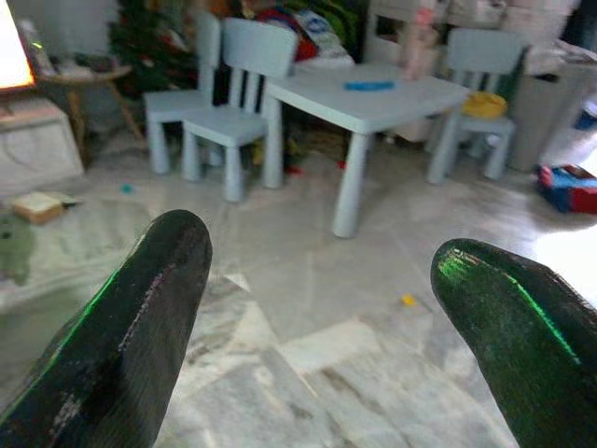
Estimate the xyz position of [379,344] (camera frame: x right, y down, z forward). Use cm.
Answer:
(20.8, 32.9, 105.0)

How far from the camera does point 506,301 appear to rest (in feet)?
0.248

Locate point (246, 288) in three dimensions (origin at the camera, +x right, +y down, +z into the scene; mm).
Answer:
(-175, 197, 1177)

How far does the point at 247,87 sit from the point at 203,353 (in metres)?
1.095

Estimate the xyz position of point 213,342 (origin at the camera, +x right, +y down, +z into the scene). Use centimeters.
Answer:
(-24.0, 31.1, 101.4)

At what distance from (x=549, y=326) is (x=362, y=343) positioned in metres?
1.037

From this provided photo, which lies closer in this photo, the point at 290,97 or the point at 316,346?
the point at 316,346

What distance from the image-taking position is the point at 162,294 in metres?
0.071

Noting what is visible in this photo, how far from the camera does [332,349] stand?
102.6 cm

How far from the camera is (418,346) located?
1.059 metres

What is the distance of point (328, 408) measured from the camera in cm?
89.8

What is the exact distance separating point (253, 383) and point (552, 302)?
95.6cm

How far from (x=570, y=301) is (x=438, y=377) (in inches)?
41.01

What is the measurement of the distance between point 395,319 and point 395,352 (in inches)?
4.63

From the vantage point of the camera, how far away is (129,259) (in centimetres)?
7.6

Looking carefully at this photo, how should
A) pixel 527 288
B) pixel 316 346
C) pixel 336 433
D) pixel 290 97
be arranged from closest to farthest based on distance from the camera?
1. pixel 527 288
2. pixel 336 433
3. pixel 316 346
4. pixel 290 97

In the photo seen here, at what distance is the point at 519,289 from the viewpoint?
0.238ft

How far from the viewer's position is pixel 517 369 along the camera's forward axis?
0.238ft

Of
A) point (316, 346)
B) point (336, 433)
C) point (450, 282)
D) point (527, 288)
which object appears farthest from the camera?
point (316, 346)

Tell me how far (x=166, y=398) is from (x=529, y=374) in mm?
70

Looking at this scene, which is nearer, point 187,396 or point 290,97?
point 187,396

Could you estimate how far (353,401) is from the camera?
91.5 cm

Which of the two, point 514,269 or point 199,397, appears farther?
point 199,397
